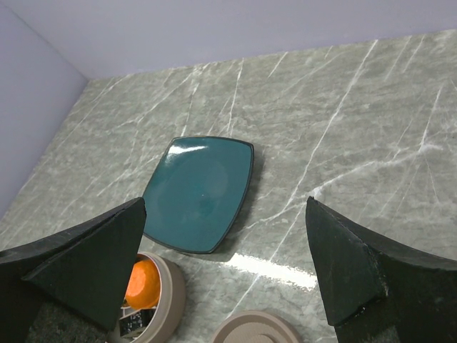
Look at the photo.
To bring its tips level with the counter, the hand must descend 0.219 metres.
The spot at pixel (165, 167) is 0.019 metres above the counter.
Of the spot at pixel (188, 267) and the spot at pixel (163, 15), the spot at pixel (163, 15) is higher.
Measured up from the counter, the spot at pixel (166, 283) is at 0.049 metres.
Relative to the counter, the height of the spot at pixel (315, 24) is 0.041 metres.
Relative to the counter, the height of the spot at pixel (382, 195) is 0.000 metres.
